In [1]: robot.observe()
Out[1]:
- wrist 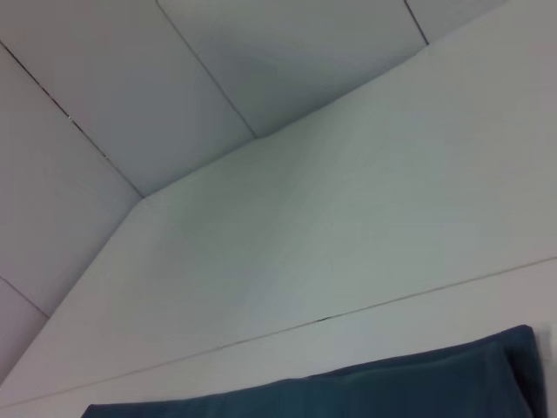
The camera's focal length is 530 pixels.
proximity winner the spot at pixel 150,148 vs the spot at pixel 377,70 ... The spot at pixel 377,70
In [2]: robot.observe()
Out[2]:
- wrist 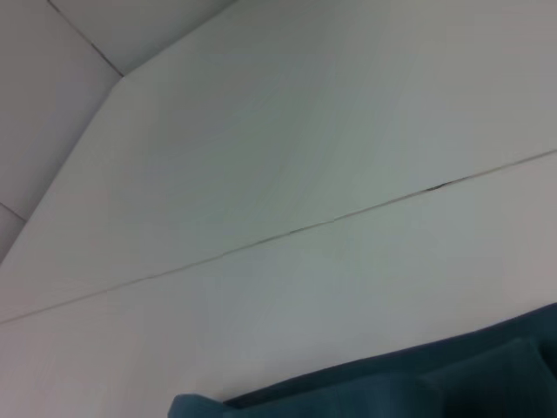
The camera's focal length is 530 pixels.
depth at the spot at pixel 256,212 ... 45.4 cm
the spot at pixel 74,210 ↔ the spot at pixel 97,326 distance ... 30.0 cm
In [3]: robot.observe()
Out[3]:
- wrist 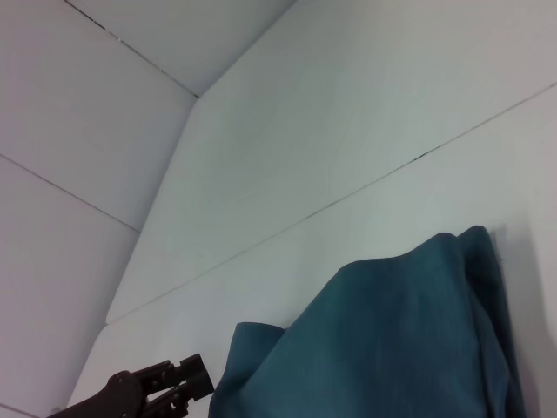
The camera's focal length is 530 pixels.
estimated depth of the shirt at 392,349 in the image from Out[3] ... 30.1 cm
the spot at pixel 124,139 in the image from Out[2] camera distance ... 81.5 cm
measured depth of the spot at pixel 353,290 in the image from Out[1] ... 51.7 cm
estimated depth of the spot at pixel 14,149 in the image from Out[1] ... 108.0 cm
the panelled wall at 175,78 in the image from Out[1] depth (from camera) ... 106.2 cm
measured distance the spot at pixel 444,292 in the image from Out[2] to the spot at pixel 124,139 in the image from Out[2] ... 64.2 cm
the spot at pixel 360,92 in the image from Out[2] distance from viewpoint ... 47.5 cm
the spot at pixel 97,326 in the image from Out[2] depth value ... 49.9 cm
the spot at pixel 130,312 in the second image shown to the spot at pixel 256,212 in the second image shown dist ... 14.8 cm
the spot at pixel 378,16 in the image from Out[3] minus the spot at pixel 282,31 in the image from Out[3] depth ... -31.0 cm
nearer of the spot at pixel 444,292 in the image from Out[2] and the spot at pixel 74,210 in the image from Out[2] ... The spot at pixel 444,292 in the image from Out[2]
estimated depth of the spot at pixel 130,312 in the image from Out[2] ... 47.9 cm
